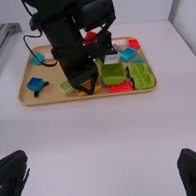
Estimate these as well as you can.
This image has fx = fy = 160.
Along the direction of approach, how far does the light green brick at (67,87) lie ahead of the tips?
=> 32 cm ahead.
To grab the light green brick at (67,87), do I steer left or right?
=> From what I can see, left.
